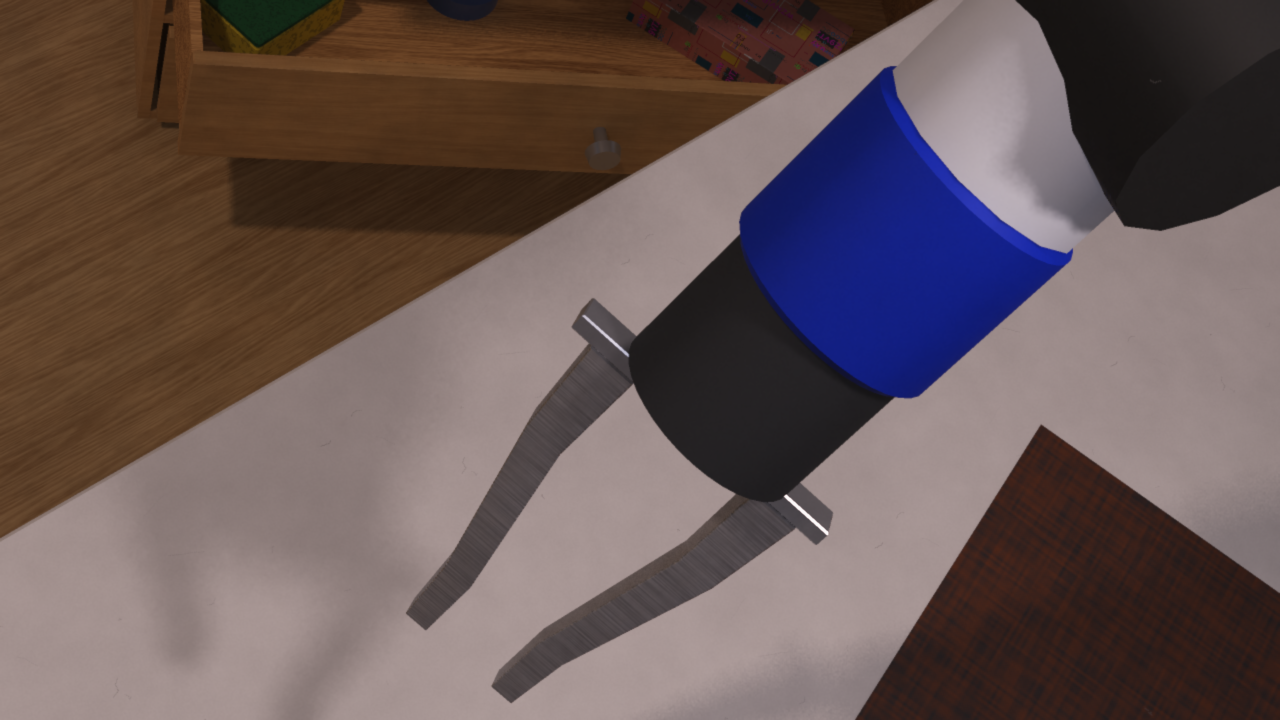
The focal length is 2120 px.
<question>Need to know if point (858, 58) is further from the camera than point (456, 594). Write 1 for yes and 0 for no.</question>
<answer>1</answer>
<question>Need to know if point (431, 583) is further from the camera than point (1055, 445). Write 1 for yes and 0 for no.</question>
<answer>0</answer>
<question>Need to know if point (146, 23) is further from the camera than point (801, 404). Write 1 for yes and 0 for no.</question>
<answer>1</answer>
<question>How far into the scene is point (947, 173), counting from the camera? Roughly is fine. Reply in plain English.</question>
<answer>Seen from the camera, point (947, 173) lies at a depth of 55 cm.</answer>
